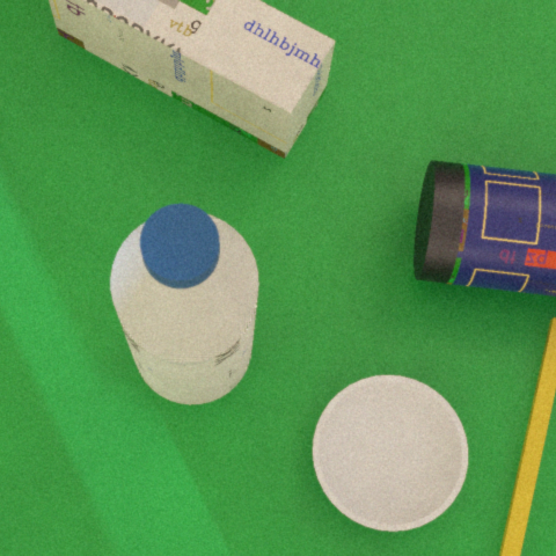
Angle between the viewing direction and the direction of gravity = 15°
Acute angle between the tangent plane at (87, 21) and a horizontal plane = 90°
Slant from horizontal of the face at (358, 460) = 0°
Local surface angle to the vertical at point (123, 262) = 25°
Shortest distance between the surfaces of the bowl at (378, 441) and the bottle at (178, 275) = 0.045 metres
